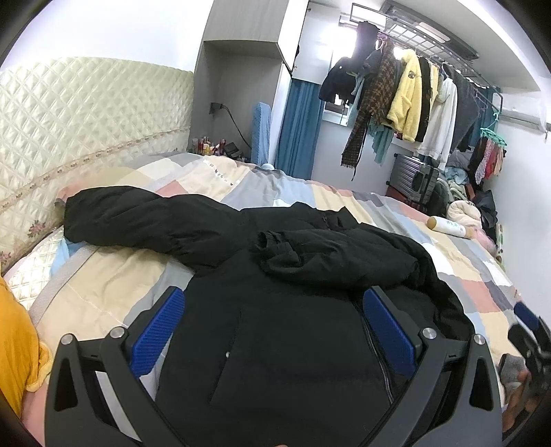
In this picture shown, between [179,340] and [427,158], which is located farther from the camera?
[427,158]

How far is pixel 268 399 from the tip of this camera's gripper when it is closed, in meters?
0.155

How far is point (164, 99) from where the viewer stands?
0.736m

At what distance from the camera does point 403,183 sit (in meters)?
1.860

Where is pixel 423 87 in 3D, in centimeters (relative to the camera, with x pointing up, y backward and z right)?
(92.5, -90.3, 99.5)

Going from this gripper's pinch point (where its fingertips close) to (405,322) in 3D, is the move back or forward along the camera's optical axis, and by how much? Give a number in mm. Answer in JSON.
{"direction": "back", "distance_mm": 61}

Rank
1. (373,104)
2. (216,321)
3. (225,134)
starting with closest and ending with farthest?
(216,321), (373,104), (225,134)

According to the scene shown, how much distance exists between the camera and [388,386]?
0.183m

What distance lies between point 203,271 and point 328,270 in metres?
0.212

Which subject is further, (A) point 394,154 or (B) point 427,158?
(A) point 394,154

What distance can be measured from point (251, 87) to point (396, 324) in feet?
5.091

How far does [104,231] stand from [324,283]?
41.2cm

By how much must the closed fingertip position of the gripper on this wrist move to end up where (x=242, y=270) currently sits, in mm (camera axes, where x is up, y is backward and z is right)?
(-42, -232, -53)

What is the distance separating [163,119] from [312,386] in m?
1.052

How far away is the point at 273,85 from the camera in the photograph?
1216 millimetres

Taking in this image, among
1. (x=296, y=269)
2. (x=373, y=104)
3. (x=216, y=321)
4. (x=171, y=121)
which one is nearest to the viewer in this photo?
(x=216, y=321)

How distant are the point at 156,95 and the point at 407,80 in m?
1.465

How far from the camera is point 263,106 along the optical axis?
1.040 m

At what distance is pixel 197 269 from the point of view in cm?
35.8

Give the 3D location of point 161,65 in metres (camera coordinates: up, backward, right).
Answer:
(0.701, -0.626, -0.485)

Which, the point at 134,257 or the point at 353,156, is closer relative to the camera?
the point at 134,257

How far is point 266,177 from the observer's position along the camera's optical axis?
0.906 meters

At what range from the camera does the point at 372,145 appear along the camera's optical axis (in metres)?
1.696

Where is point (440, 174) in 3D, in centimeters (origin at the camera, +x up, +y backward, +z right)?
(54.2, -165.9, 175.9)

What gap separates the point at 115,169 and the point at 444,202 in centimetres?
242.0

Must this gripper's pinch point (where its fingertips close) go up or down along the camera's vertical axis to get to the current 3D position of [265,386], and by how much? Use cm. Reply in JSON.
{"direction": "down", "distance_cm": 14.2}

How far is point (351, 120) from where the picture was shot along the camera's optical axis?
1.454 meters
